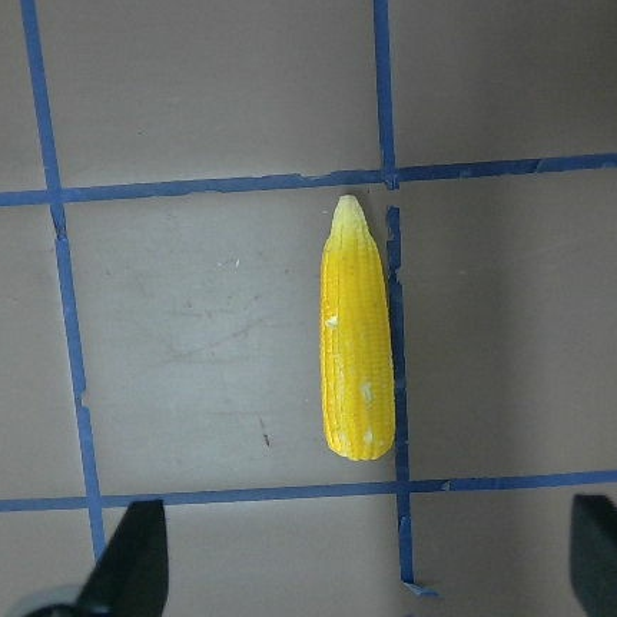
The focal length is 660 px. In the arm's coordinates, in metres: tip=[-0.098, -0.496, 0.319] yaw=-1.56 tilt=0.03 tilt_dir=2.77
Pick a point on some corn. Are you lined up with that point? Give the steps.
Corn: at (357, 365)
Spot straight below the gripper: (337, 304)
Gap right in the picture ≈ 0.012 m
Gap up in the picture ≈ -0.041 m
Picture right, in the arm's axes = (cos(yaw), sin(yaw)) = (cos(-1.56), sin(-1.56)) = (0.011, -1.000)
Picture up, in the arm's axes = (-sin(yaw), cos(yaw)) = (1.000, 0.011)
Move = gap right × picture right + gap up × picture up = 0.012 × (0.011, -1.000) + (-0.041) × (1.000, 0.011) = (-0.041, -0.012) m
Goal = tip + move = (-0.098, -0.496) + (-0.041, -0.012) = (-0.139, -0.508) m
Distance to move = √((-0.041)² + (-0.012)²) = 0.043 m
Lined up (within 0.02 m)? 0.043 ≥ 0.02, so no
